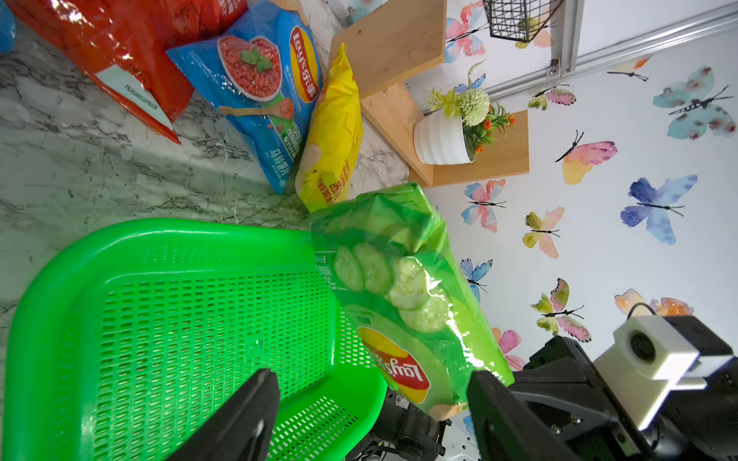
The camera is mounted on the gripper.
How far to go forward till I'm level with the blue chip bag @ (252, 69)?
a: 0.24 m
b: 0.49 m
a
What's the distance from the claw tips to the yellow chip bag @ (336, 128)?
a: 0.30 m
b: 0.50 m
a
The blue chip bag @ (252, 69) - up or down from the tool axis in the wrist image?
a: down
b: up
b
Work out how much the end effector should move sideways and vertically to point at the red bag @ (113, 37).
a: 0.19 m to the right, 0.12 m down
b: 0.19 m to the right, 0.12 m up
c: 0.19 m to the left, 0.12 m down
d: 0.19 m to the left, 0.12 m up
d
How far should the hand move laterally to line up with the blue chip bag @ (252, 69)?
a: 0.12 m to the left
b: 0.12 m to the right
a
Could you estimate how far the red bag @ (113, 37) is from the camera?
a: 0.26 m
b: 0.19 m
b
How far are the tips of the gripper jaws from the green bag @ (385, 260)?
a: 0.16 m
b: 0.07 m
b
